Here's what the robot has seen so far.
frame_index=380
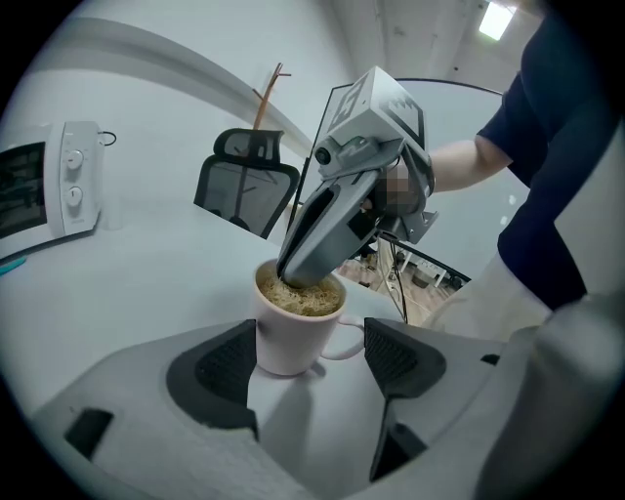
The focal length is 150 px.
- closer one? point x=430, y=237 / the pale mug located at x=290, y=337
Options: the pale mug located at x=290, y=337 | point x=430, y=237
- the pale mug located at x=290, y=337
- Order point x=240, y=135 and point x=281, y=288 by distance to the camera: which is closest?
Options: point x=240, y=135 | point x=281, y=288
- point x=281, y=288
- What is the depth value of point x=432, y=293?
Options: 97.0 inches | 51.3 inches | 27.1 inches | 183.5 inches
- 97.0 inches
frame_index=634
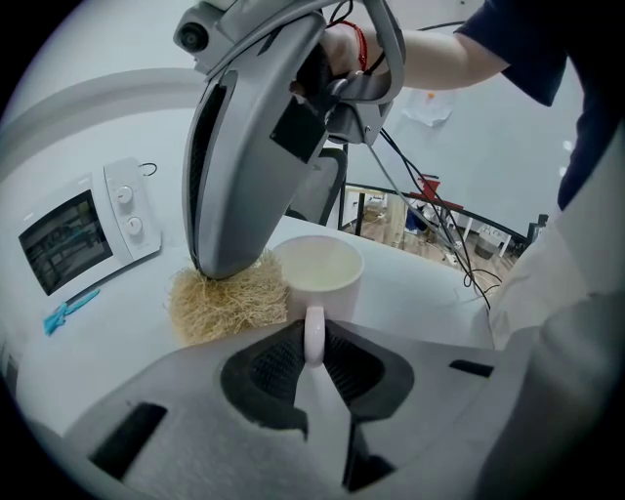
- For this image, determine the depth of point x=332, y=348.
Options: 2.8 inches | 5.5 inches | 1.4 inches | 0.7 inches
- 2.8 inches
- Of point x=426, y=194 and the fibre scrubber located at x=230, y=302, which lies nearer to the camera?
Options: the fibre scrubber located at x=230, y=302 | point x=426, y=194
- the fibre scrubber located at x=230, y=302
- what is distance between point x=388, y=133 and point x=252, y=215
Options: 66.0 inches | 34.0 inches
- 34.0 inches
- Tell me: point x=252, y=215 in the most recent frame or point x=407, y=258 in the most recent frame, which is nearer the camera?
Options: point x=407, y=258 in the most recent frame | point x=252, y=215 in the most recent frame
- point x=252, y=215 in the most recent frame
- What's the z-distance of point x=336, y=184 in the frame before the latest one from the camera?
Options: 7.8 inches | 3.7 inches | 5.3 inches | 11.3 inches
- 5.3 inches
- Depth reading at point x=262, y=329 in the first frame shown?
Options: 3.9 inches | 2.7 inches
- 3.9 inches
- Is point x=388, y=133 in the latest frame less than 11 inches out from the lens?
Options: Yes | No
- No
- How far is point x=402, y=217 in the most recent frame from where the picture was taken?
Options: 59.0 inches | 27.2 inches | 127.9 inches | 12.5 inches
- 59.0 inches
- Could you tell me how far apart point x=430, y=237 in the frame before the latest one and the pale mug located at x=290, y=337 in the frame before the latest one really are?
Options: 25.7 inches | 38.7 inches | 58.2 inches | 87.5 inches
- 25.7 inches
